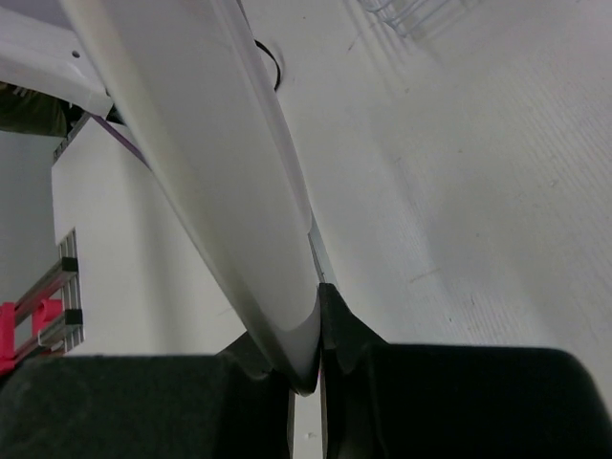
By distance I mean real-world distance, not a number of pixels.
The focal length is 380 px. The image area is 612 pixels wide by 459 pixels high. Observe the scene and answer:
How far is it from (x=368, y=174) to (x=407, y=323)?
14.9cm

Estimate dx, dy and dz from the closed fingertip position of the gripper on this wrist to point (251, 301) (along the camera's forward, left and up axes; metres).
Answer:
(-0.079, 0.009, 0.010)

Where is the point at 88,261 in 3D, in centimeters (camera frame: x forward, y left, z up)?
(71.4, 42.6, -5.6)

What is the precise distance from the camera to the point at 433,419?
3.1 cm

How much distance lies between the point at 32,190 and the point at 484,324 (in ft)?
6.53

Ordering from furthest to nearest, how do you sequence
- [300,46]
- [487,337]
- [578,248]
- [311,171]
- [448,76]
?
[300,46] → [311,171] → [448,76] → [487,337] → [578,248]

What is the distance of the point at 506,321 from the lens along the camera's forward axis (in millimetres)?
288

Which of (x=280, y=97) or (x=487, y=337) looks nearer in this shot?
(x=487, y=337)

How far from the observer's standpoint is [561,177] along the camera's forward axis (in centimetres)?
27.9

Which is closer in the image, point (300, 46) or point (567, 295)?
point (567, 295)

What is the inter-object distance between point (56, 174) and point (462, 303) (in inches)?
36.24

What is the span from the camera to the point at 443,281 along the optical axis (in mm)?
321

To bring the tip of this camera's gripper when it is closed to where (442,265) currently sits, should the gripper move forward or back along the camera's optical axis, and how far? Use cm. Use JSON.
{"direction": "forward", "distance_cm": 17.5}

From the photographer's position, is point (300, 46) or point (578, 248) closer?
point (578, 248)

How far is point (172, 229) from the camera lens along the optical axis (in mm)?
561

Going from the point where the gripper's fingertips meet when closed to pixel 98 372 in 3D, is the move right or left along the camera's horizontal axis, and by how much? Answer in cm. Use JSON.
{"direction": "left", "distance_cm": 1.7}

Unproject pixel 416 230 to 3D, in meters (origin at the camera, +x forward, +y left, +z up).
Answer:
(0.341, -0.096, 0.001)

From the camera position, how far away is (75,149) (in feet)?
2.68

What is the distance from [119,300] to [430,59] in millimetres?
587

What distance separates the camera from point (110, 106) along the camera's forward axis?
14.59 inches

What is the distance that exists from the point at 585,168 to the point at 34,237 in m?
1.99

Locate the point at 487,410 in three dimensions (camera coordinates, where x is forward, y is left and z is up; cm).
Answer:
(3.1, -1.5, -1.5)

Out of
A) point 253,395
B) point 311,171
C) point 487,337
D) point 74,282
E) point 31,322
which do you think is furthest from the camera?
point 31,322

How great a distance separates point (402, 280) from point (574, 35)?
236 millimetres

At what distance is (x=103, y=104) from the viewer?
367mm

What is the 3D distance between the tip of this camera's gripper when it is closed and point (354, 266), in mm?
231

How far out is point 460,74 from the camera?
0.34 m
